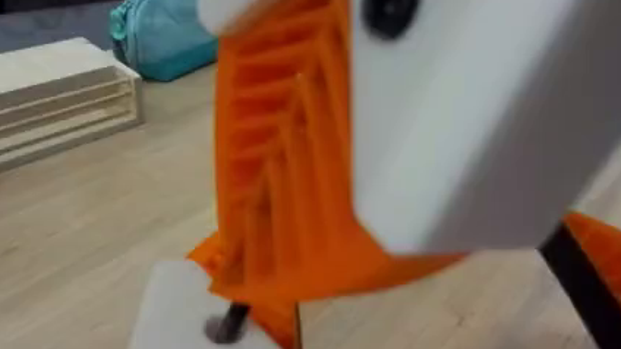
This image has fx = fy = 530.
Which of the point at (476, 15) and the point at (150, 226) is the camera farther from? The point at (150, 226)
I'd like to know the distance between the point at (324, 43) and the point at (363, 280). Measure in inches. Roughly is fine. 2 inches
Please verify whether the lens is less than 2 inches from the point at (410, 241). No
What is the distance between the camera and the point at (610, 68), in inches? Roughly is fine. 3 inches
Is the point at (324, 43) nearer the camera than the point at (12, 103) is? Yes
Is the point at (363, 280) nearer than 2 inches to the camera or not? No
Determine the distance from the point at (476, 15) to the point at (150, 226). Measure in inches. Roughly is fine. 15 inches
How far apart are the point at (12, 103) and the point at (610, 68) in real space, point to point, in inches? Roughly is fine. 19 inches
